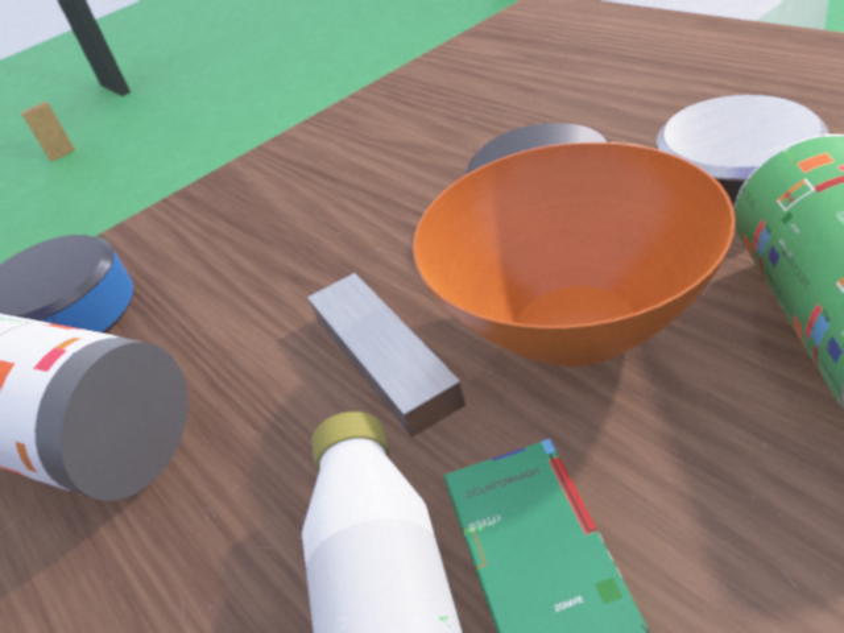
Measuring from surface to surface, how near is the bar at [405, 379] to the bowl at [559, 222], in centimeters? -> ~2.2cm
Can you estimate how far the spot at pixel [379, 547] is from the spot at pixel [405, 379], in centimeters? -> ~10.6cm
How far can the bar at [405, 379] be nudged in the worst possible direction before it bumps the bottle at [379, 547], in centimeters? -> ~1.4cm
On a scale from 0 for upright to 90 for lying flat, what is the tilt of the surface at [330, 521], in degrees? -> ~68 degrees
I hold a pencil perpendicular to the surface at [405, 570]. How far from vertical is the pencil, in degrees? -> ~32 degrees
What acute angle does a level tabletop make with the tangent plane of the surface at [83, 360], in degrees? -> ~3 degrees
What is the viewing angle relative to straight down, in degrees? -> ~50 degrees
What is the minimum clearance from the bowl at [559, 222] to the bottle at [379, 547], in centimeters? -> ~5.2cm
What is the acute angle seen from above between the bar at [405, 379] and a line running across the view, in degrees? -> ~59 degrees
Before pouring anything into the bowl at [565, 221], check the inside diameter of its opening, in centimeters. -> ~13.1cm
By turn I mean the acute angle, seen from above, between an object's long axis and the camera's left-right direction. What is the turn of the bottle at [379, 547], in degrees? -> ~77 degrees
